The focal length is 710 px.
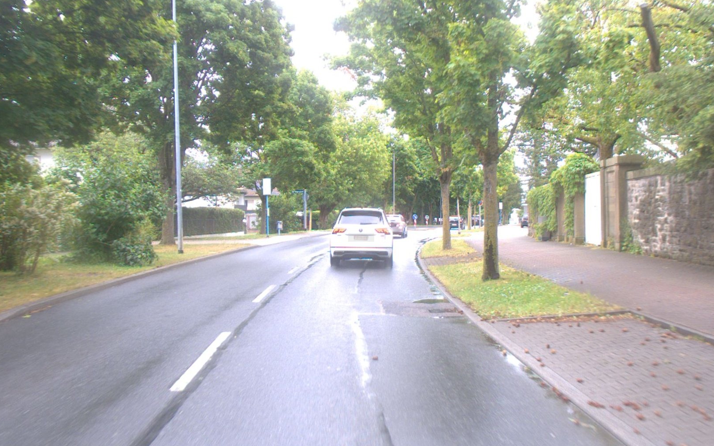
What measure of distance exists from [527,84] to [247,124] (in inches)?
740

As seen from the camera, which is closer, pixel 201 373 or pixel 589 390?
pixel 589 390

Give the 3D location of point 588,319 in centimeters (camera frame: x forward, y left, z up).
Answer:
(971, -315, -126)

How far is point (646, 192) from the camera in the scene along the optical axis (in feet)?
58.6

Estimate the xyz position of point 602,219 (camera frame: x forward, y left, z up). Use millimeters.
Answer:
(20754, -7163, 102)

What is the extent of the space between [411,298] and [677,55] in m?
8.89

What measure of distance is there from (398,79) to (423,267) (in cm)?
854

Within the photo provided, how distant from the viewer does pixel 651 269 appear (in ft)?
48.3

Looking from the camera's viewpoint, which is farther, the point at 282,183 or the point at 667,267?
the point at 282,183

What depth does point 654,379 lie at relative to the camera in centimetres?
643

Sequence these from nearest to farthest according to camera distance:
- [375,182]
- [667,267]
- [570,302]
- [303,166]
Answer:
[570,302], [667,267], [303,166], [375,182]

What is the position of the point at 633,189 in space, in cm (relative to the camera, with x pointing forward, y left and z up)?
(1882, -731, 84)

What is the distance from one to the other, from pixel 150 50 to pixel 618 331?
8939 mm

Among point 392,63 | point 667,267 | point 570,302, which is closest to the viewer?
point 570,302

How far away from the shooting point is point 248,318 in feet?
34.3

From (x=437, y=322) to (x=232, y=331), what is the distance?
309cm

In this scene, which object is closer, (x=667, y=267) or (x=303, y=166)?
(x=667, y=267)

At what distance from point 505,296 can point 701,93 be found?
213 inches

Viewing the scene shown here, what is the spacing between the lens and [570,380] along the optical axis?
6.65m

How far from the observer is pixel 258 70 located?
28.6m

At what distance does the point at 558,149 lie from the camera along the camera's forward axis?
95.6ft

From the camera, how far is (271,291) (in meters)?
13.9

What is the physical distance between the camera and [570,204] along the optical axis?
24304 millimetres
